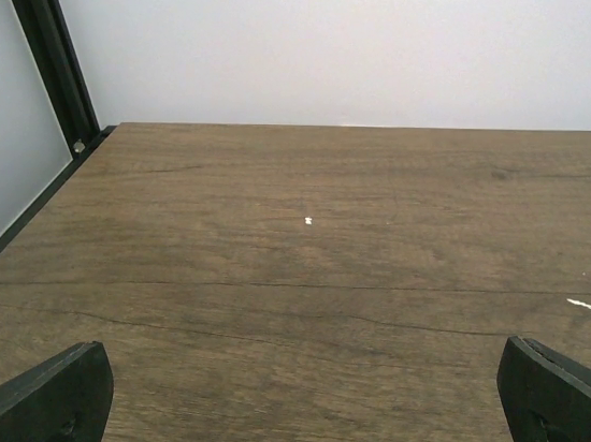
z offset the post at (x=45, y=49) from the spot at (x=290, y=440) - 222 mm
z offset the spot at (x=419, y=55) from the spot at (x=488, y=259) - 136 mm
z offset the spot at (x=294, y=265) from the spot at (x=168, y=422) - 83 mm
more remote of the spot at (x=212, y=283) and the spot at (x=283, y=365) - the spot at (x=212, y=283)
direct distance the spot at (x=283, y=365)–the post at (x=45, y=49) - 393 mm
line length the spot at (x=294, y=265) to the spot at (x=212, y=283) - 55 mm
